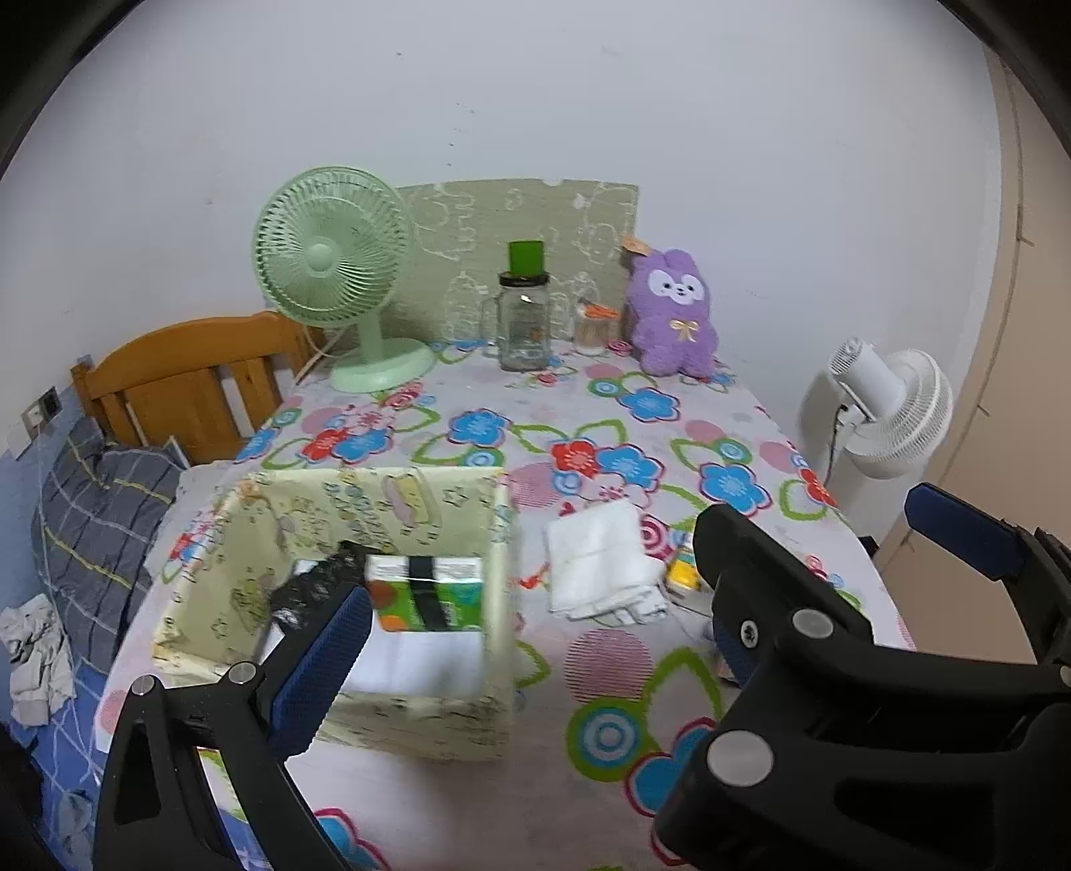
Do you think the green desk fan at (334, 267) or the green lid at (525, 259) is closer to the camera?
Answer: The green desk fan.
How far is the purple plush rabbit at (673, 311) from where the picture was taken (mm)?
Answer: 557 mm.
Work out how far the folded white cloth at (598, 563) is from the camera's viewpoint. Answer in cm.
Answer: 27.6 cm.
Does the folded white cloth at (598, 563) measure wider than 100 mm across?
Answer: No.
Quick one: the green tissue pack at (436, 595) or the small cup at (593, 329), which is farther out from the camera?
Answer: The small cup.
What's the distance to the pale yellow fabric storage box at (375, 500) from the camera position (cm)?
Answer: 25.9 cm.
